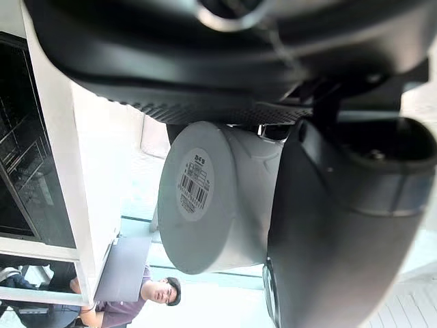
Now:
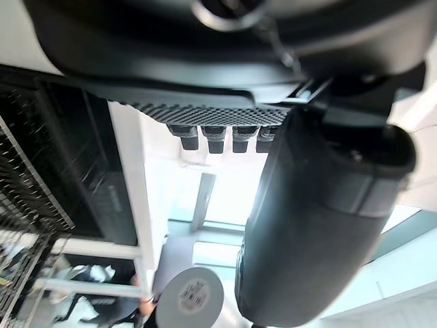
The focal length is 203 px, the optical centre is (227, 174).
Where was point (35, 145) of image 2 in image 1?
out of view
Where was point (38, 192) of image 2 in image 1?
out of view
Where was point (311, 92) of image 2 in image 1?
on the gripper
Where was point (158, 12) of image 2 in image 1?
on the gripper
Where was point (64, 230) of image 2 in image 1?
out of view
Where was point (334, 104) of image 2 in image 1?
on the gripper
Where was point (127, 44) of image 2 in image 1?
on the gripper
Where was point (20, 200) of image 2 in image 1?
out of view
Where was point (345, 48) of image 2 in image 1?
on the gripper
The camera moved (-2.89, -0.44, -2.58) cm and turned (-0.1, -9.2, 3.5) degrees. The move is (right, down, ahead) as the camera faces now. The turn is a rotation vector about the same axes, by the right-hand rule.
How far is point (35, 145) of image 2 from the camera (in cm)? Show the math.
Same point in image 1: out of view, so can't triangulate
Depth by eye ≈ 37.6 cm
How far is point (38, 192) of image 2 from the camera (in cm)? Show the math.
Same point in image 1: out of view, so can't triangulate
Depth by eye ≈ 48.6 cm
